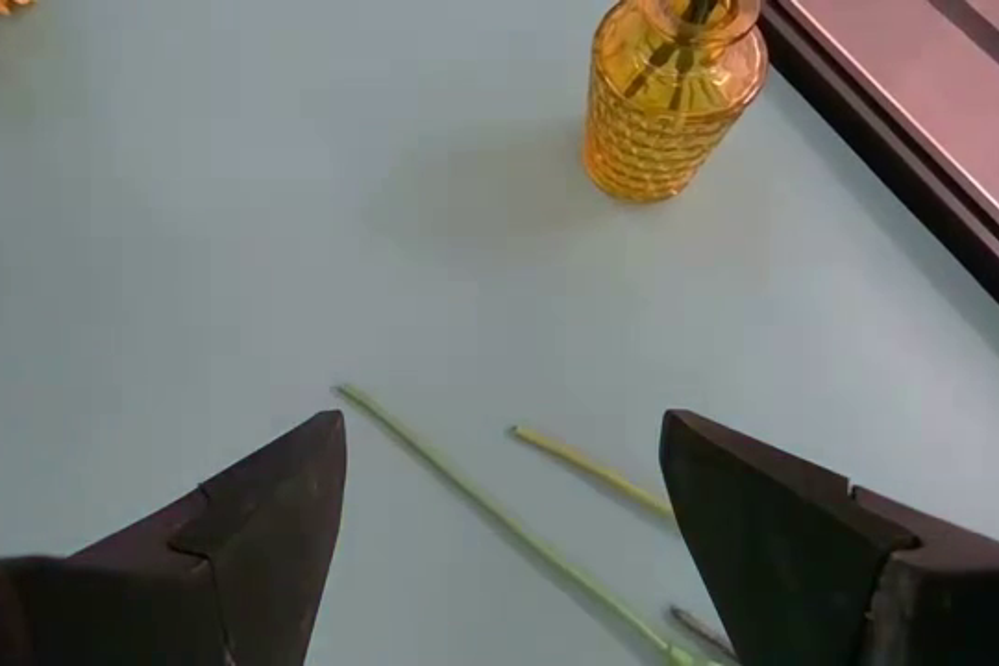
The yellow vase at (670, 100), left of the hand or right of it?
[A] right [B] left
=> [A]
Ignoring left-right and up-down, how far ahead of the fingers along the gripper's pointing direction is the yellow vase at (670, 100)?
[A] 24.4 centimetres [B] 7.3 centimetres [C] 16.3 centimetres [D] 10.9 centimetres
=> [C]
